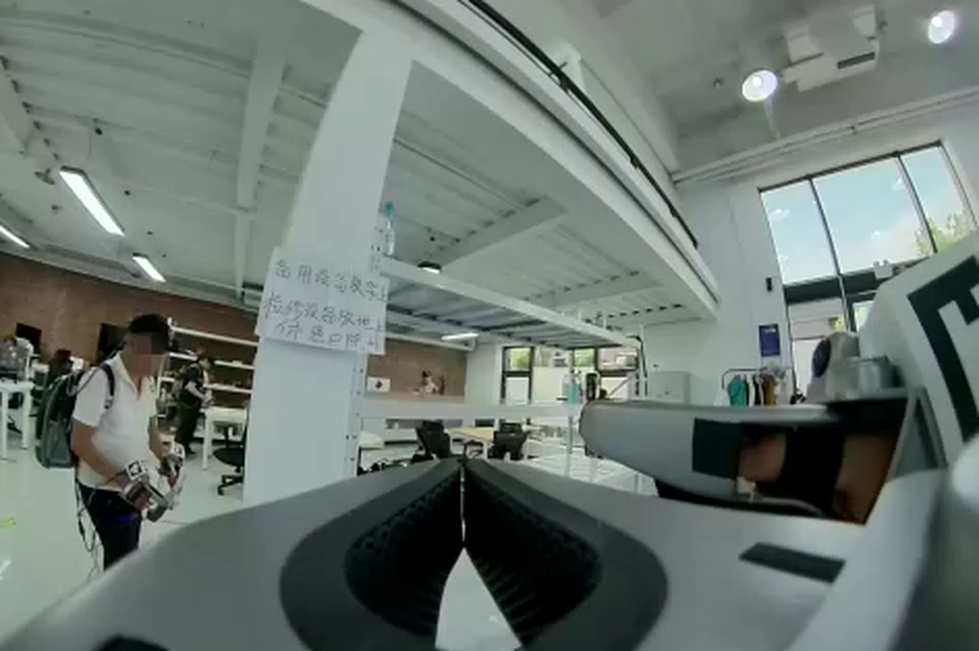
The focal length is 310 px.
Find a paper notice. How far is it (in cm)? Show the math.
Position in the image: (320, 301)
Edges: (265, 293), (384, 310)
Size in pixels = sqrt((384 - 265)**2 + (310 - 293)**2) = 120 px
Actual size ~ 28.7 cm
Distance from the camera = focal length * actual size / size in pixels = 310 * 28.7 / 120 = 74.1 cm
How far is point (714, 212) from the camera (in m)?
4.514
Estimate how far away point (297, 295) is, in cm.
66.0
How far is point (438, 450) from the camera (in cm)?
374.8
